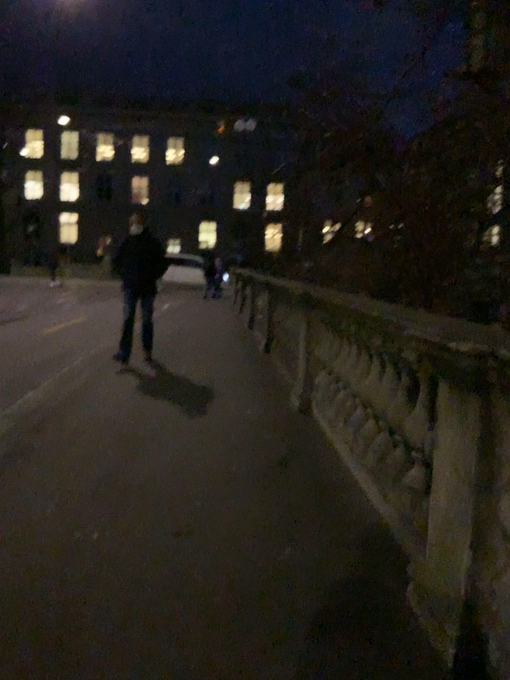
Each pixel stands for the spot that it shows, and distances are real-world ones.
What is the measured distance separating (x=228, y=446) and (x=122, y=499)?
1055 millimetres

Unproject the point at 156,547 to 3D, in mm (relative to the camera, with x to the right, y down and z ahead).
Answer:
(-452, 997, 2648)

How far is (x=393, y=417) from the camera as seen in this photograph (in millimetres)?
2943

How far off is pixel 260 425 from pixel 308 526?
177 centimetres

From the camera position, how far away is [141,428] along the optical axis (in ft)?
14.9

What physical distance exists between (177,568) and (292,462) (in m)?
1.40

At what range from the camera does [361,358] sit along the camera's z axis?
11.6 feet

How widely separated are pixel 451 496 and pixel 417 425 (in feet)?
2.33

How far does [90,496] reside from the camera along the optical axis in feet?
10.6

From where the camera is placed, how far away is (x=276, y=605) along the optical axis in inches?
86.8

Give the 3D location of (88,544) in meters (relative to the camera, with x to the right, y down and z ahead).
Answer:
(-0.78, 1.00, 2.68)

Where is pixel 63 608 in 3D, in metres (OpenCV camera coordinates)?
(-0.73, 1.06, 2.18)

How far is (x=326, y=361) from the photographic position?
4273 millimetres

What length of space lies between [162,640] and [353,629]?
26.8 inches

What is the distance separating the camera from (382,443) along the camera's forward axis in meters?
3.06

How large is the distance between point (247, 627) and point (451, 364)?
3.94 ft

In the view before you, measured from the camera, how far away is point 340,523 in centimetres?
289

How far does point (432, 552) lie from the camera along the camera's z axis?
2033mm
